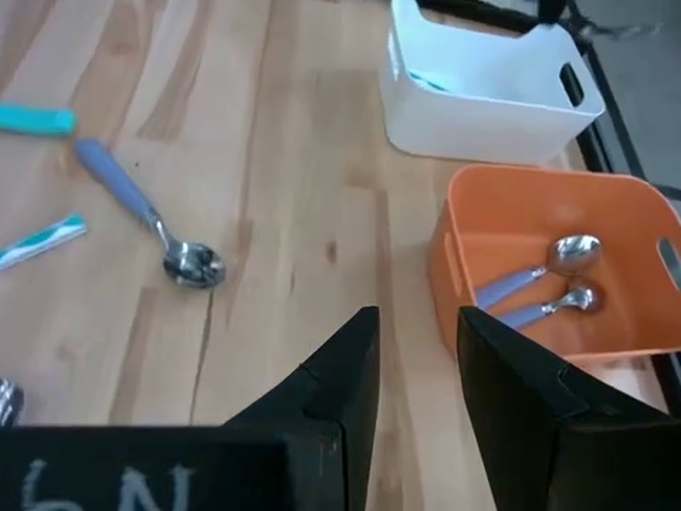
left/right shift for the orange bin at (579, 284) (mm; count right as positive)	154
fingers to the orange bin at (579, 284) forward along the approach axis (mm)	266
